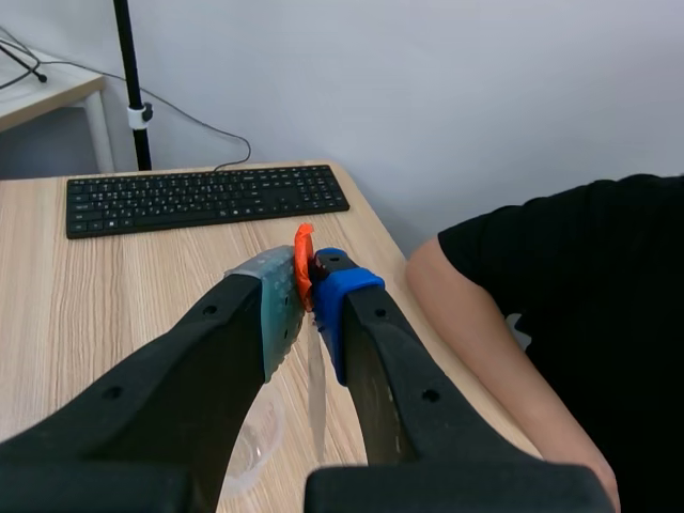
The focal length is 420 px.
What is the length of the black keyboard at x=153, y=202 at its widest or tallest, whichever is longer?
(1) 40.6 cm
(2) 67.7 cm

1

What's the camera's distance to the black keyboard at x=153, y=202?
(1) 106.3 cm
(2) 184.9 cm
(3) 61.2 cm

3

